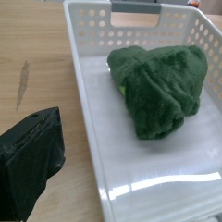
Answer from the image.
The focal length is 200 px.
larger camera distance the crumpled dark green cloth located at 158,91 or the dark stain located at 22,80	the dark stain
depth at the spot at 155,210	191 millimeters
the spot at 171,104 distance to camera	189 millimeters
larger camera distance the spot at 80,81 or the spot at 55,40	the spot at 55,40
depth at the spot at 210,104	287 millimeters
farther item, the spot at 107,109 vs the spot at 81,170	the spot at 107,109
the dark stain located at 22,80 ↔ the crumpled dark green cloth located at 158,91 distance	188 millimeters
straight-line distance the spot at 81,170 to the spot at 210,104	207 millimeters
